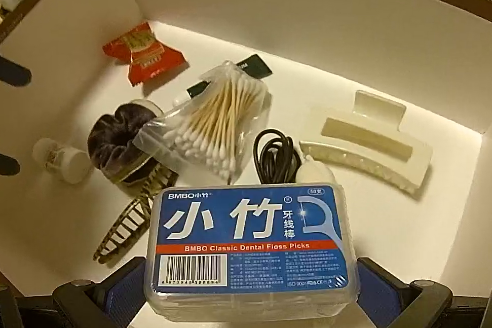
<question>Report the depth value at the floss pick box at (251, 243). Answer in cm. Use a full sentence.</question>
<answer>The z-distance from the camera to the floss pick box at (251, 243) is 13.0 centimetres.</answer>
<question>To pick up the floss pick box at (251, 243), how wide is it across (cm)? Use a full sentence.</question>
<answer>To grasp the floss pick box at (251, 243), the gripper must open about 5.1 centimetres.</answer>
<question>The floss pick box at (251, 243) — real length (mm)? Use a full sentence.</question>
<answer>End to end, the floss pick box at (251, 243) spans about 73 millimetres.</answer>
